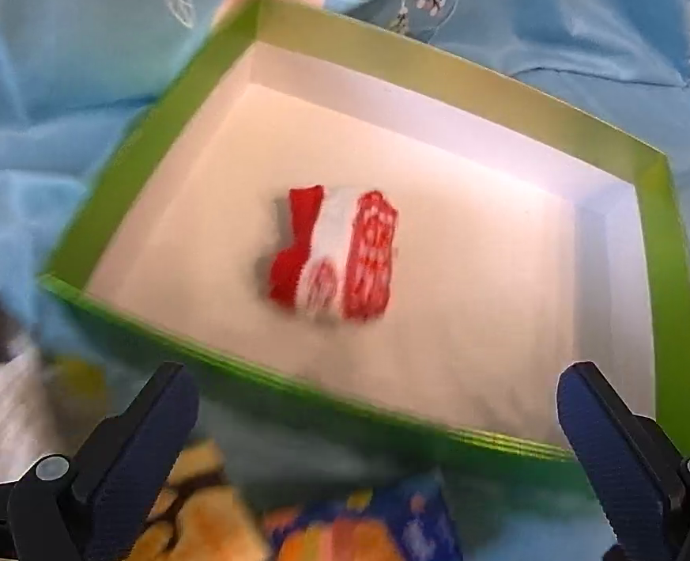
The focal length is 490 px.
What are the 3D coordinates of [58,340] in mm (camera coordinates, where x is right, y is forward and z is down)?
(-135, 201, 31)

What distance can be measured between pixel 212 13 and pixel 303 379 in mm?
194

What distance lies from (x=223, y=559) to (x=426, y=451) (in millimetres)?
87

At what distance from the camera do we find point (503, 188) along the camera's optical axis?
0.296 m

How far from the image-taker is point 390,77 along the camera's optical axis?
265mm

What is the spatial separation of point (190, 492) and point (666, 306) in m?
0.239

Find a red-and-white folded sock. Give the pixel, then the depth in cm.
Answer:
[337, 256], 20.6 cm

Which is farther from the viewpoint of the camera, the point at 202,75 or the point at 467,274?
the point at 467,274

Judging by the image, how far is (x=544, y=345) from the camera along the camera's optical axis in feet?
0.820

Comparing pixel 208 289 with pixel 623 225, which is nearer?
pixel 208 289

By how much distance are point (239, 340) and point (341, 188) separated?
8.6cm

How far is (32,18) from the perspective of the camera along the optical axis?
17.6 centimetres

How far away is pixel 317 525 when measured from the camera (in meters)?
0.164

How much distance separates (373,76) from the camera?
0.875 ft

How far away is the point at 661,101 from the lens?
0.440m

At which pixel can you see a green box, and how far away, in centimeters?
(384, 46), 24.7 centimeters

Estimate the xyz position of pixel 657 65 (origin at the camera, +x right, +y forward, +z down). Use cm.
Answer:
(36.1, 43.7, -24.2)

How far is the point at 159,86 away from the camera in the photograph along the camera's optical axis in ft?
0.809
